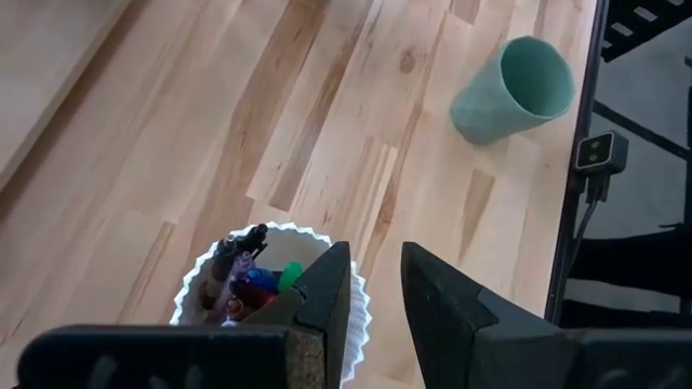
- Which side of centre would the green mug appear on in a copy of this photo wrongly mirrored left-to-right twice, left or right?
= right
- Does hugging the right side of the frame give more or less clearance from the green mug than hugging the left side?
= less
